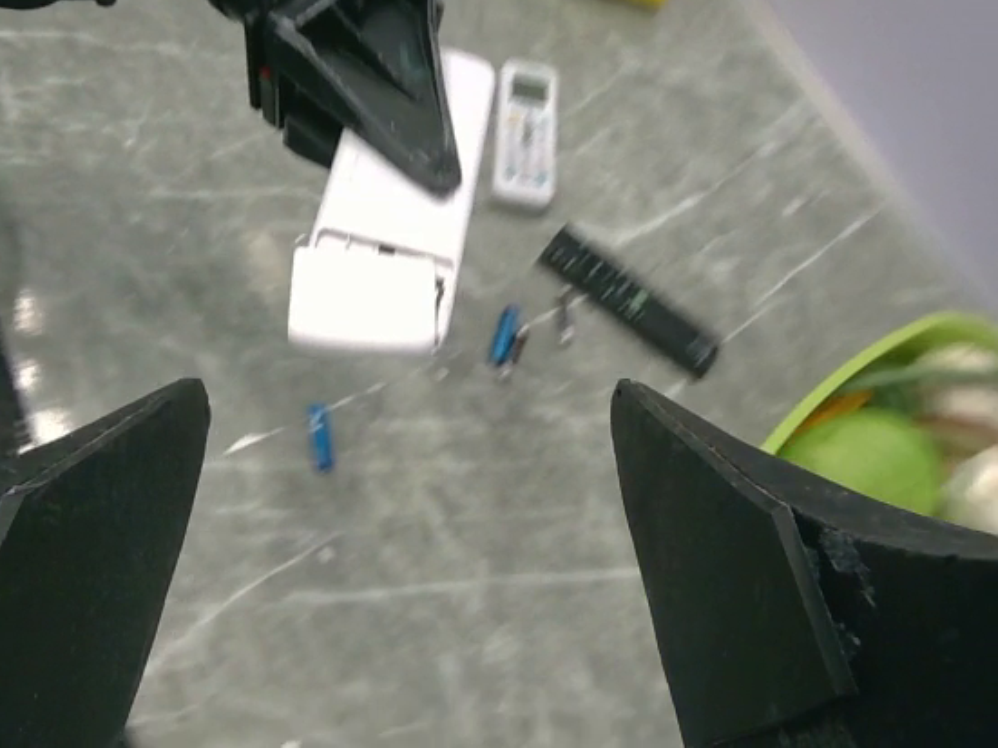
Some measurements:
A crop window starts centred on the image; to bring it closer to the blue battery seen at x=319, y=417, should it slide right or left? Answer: Left.
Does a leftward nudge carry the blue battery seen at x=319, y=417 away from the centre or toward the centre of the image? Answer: Away from the centre.
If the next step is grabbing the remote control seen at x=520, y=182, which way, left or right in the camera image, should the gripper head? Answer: Right.
